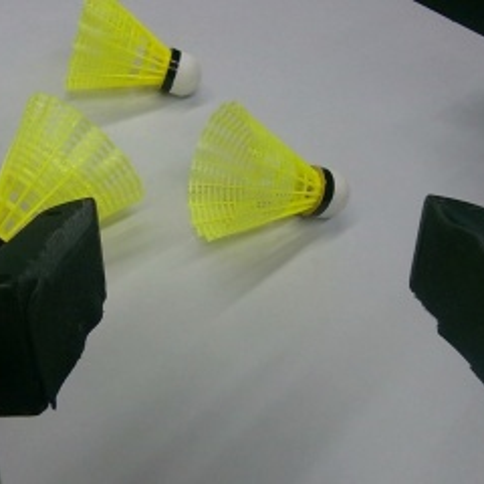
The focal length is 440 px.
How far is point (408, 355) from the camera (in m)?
0.201
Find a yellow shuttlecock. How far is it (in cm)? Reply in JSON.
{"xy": [255, 186], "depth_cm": 21.7}
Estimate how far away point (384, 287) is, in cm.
22.4
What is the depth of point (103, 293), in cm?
10.4
